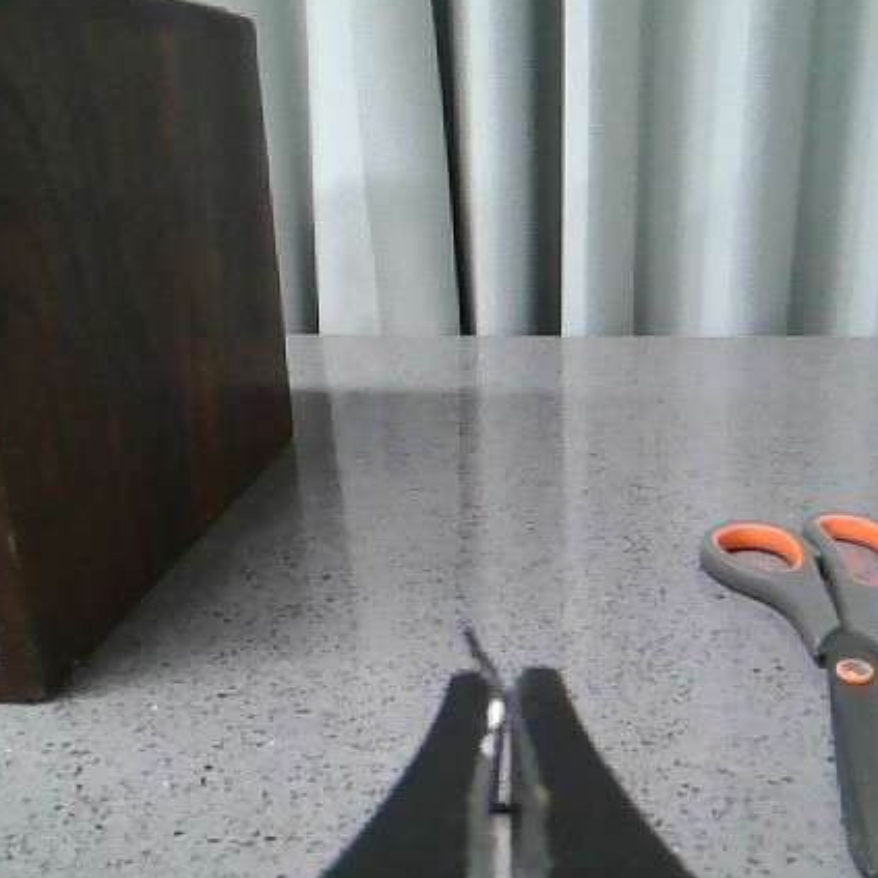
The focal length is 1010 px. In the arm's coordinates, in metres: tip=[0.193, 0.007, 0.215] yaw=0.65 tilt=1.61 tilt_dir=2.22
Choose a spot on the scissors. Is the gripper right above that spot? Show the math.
Scissors: pixel (843, 616)
Where the gripper would land: below the image
Error right in the image ≈ 0.103 m
Error up in the image ≈ 0.198 m
Image right, in the arm's axes = (cos(yaw), sin(yaw)) = (cos(0.65), sin(0.65)) = (0.796, 0.605)
Image up, in the arm's axes = (-sin(yaw), cos(yaw)) = (-0.605, 0.796)
Move = error right × image right + error up × image up = 0.103 × (0.796, 0.605) + 0.198 × (-0.605, 0.796) = (-0.038, 0.220) m
Target = tip + move = (0.193, 0.007) + (-0.038, 0.220) = (0.155, 0.227) m
Distance to move = √((-0.038)² + 0.220²) = 0.223 m
Lined up (within 0.02 m)? 0.223 ≥ 0.02, so no
